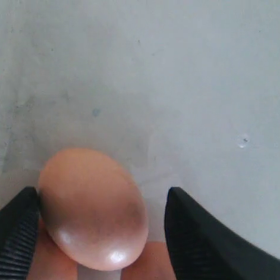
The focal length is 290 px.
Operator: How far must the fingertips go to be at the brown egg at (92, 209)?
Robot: ~1.1 centimeters
